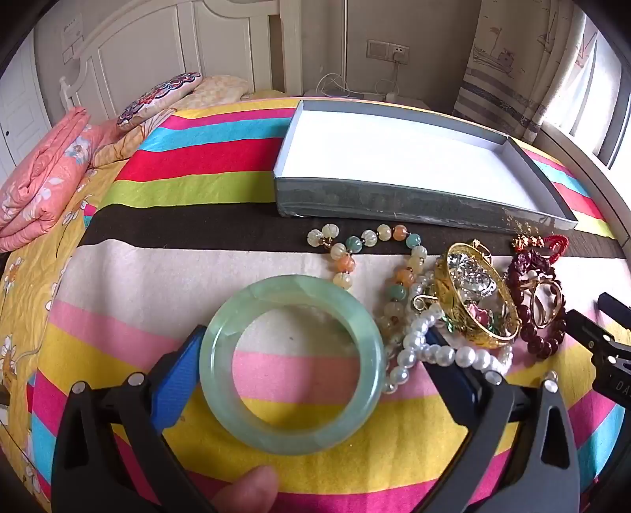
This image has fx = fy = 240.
Operator: Depth estimate for the striped bedspread at pixel x=178, y=276, please.
Robot: roughly 13.6 cm
Operator: Kindly provide the distance between the pearls at pixel x=434, y=347 and point x=402, y=180.
Robot: roughly 14.5 cm
Operator: ok so the pearls at pixel x=434, y=347 and point x=233, y=288, which one is further away from the camera in this shot
Robot: point x=233, y=288
Operator: In this picture, how far from the camera is point x=442, y=356?
Robot: roughly 7.8 cm
